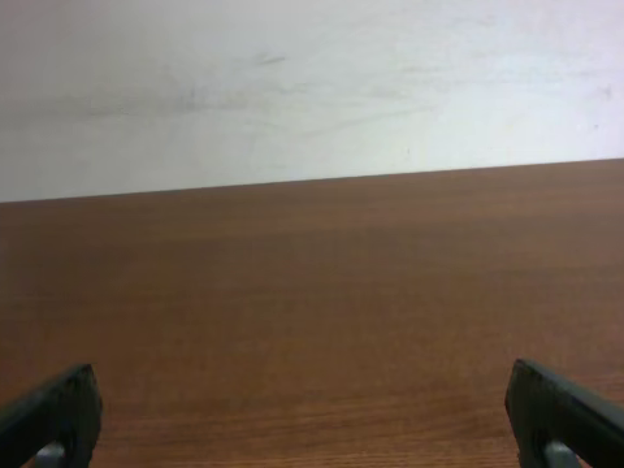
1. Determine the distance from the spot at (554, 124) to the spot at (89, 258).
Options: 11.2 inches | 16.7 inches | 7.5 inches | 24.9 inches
24.9 inches
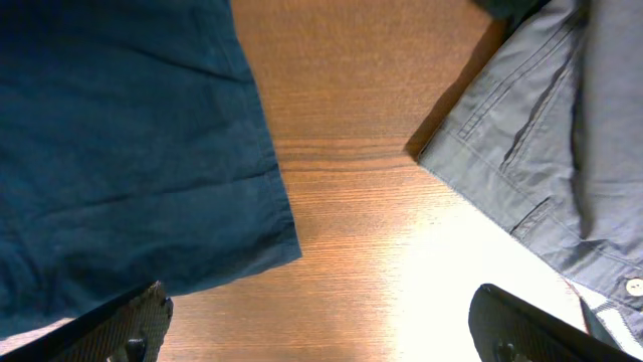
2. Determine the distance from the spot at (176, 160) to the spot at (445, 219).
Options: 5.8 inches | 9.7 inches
9.7 inches
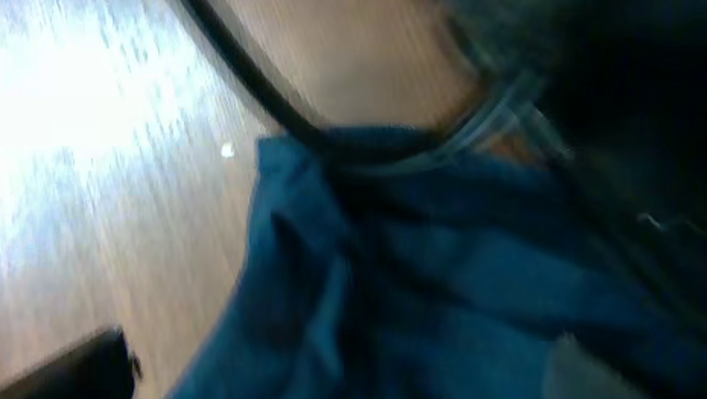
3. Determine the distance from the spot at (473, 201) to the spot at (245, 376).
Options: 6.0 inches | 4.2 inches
4.2 inches
